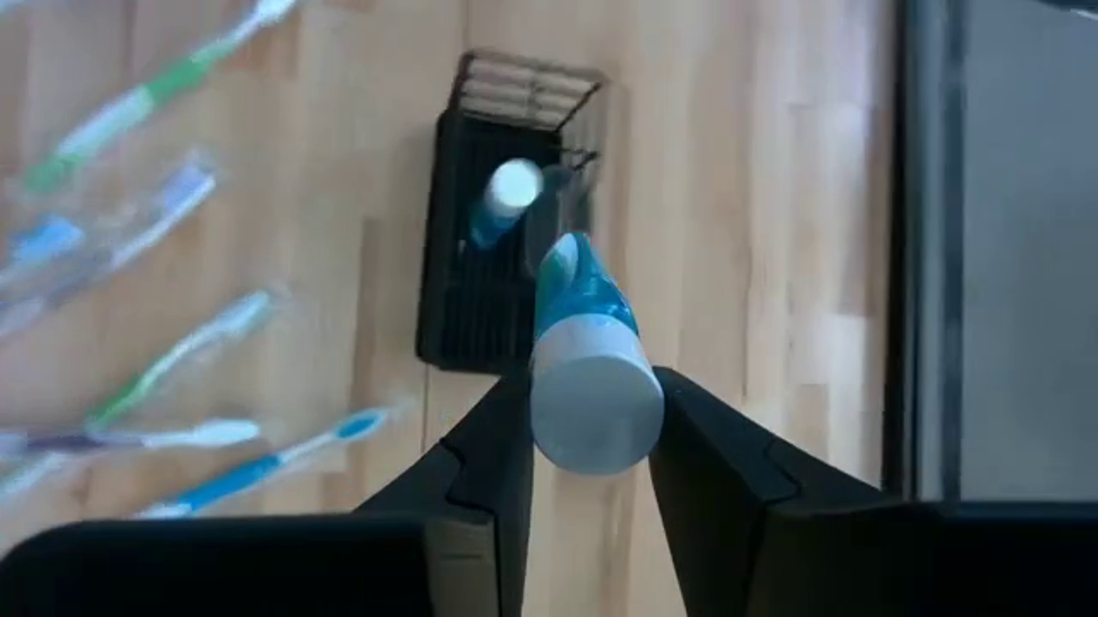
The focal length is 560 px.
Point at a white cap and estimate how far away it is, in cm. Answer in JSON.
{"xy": [596, 393], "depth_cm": 9.0}
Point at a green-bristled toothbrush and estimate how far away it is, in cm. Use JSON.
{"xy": [249, 311], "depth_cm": 32.5}
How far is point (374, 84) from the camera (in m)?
0.346
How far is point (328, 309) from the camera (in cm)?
33.8
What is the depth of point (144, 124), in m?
0.311
